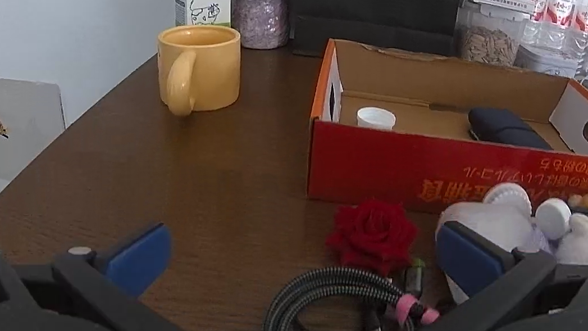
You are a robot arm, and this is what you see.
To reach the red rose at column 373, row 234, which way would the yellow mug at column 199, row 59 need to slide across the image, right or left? Right.
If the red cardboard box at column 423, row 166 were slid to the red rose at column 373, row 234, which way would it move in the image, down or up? Down.
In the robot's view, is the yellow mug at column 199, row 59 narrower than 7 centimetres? No.
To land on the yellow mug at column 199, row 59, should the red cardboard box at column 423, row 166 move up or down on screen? Up.
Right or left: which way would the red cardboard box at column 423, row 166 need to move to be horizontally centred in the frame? Left.
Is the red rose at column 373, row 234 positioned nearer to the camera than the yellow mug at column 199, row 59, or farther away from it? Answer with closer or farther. Closer.
